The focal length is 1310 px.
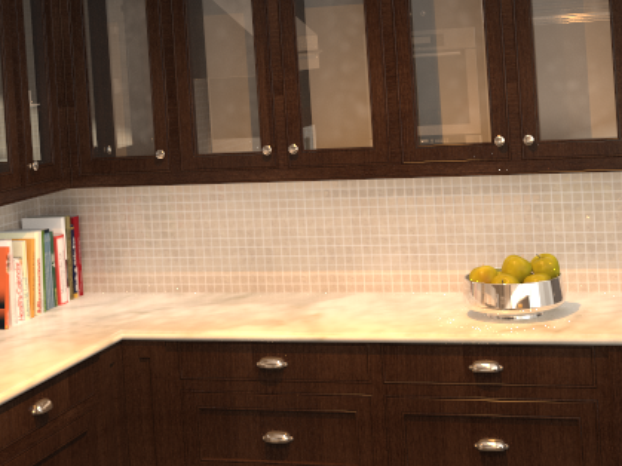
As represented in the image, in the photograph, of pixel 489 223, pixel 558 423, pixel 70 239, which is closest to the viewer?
pixel 558 423

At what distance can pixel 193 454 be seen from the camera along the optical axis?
430 cm

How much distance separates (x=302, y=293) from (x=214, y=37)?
3.22ft

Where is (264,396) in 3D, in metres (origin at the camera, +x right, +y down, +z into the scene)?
(-0.15, 0.51, 4.19)

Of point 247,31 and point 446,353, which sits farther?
point 247,31

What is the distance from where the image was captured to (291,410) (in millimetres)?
4175

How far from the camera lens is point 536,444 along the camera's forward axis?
3.97 m

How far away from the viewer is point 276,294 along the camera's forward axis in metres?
4.74

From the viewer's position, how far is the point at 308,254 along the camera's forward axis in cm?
472

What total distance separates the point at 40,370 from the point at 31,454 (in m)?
0.23

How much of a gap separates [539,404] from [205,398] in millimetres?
1049

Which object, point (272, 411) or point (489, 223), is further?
point (489, 223)

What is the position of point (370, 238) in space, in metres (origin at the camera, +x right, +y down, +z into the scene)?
(0.21, 0.01, 4.64)

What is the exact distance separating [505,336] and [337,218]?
949mm

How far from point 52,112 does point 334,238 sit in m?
1.08

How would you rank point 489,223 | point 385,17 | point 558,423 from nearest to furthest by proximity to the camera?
point 558,423, point 385,17, point 489,223

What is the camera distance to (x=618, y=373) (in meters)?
3.85

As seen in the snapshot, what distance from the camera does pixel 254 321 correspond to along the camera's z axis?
4307 millimetres

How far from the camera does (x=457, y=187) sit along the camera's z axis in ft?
14.8

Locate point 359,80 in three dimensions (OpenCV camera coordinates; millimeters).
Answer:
(160, -496, 4261)

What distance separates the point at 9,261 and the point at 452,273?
59.3 inches

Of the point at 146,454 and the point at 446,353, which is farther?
the point at 146,454

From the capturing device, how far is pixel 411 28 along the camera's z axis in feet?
13.7
